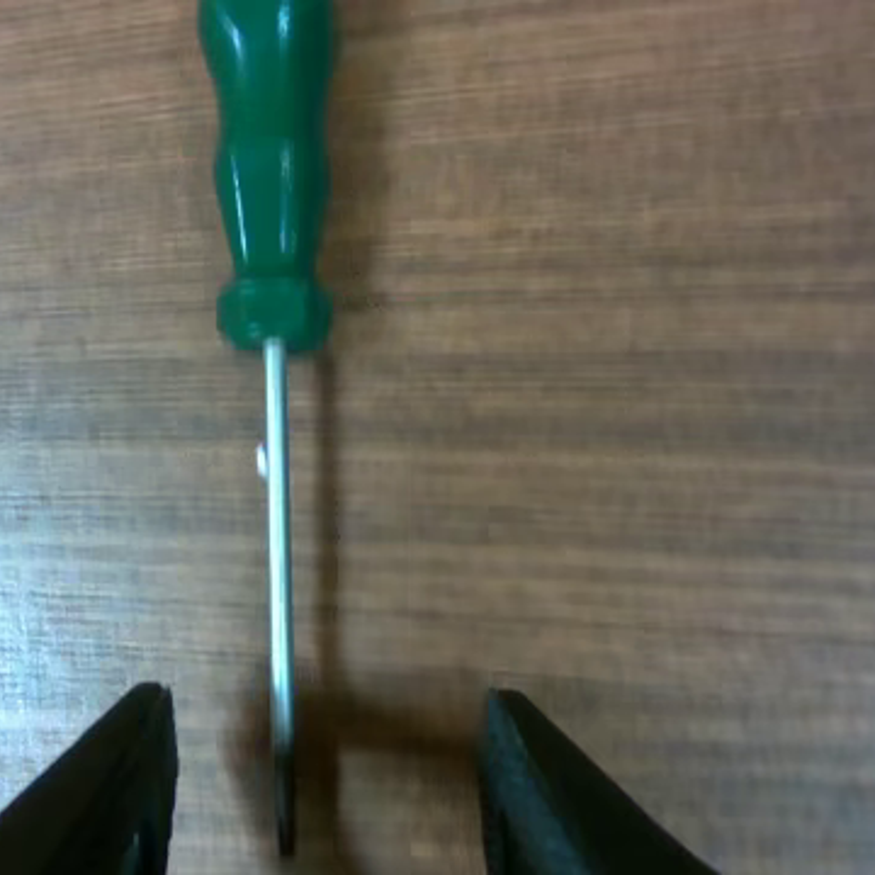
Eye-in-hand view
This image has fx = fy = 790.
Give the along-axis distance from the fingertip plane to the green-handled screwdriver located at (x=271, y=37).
52 mm
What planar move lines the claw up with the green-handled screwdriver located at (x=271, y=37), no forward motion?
left: 8 mm; up: 76 mm
